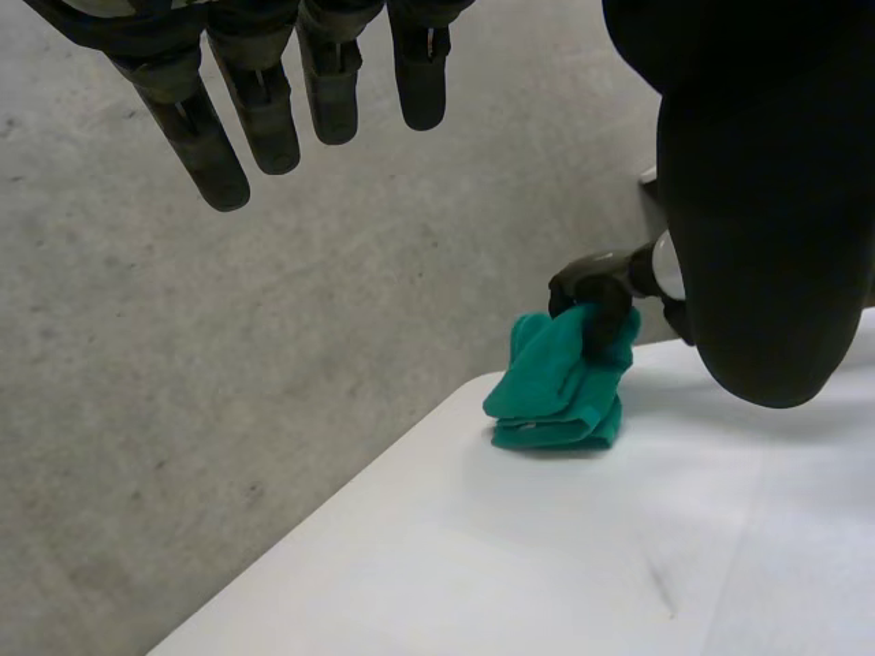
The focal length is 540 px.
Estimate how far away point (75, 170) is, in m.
0.613
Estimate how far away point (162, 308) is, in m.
0.650
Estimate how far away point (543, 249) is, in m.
1.222
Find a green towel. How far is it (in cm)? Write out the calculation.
Position in the image: (554, 399)
Edges: (545, 447), (573, 308)
Span in the image = sqrt((573 - 545)^2 + (447 - 308)^2) = 142 px
Actual span: about 15.7 cm
Distance from the camera = focal length * actual span / span in the image = 540 * 15.7 / 142 = 59.7 cm
